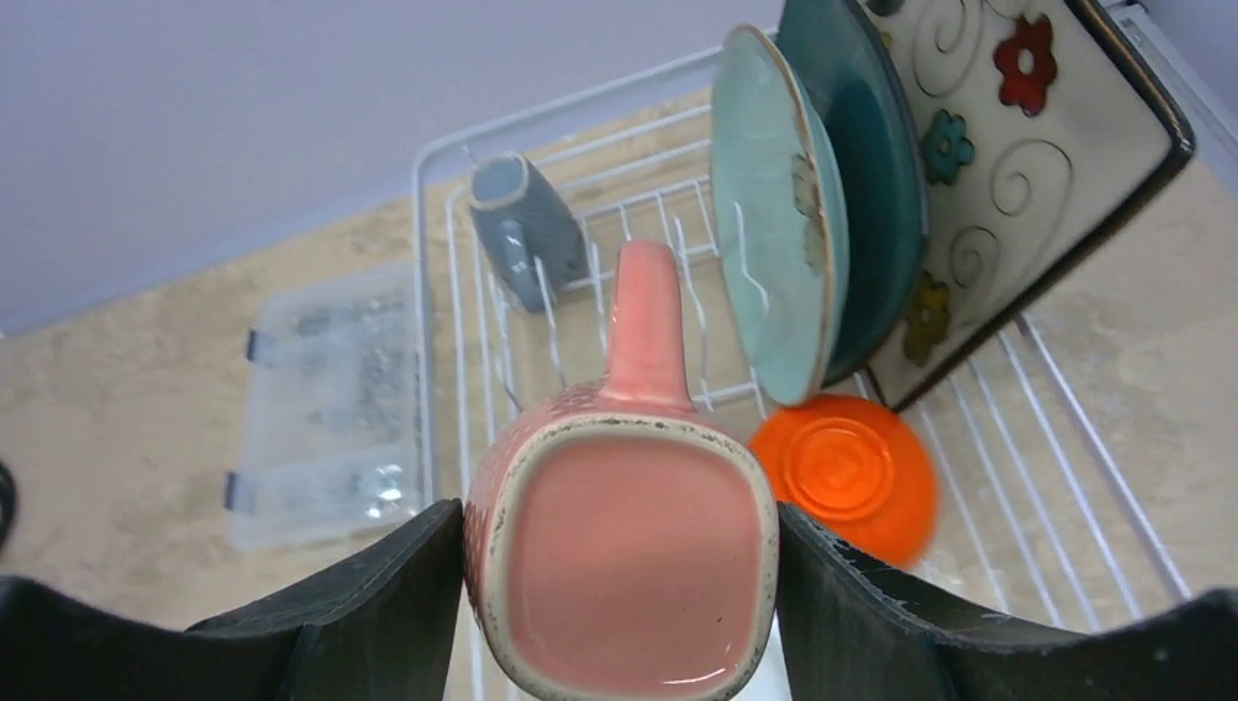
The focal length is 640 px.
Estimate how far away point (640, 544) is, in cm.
10.6
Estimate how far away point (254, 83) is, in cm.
47.6
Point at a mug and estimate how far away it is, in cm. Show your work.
Pixel: (526, 227)
Endpoints: (480, 163), (561, 285)
Apparent span = sqrt((561 - 480)^2 + (285 - 163)^2) = 146 px
True span: about 9.4 cm
Distance from the camera = focal length * true span / apparent span = 640 * 9.4 / 146 = 41.2 cm
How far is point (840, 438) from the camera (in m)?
0.331
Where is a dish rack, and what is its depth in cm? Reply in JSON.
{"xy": [1046, 548], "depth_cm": 34.4}
